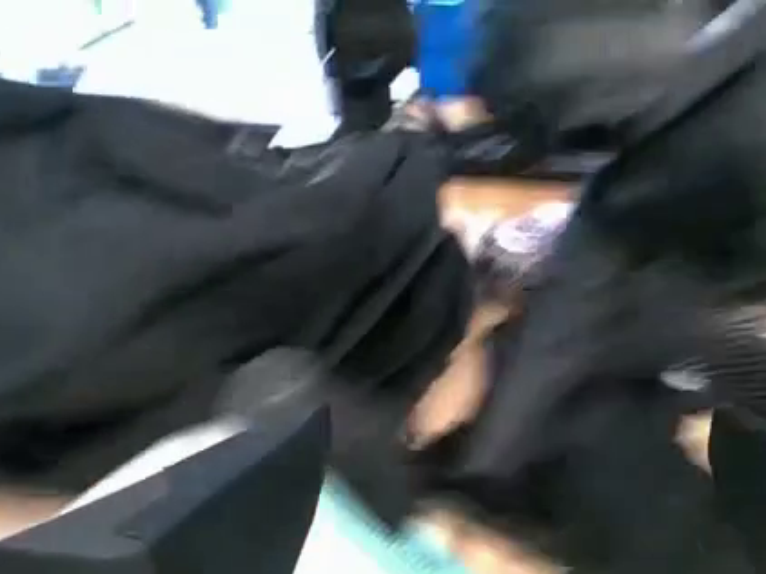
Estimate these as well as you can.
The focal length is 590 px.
Q1. Distance, please: fingertips to the backpack @ (104, 255).
A1. 22.8 cm

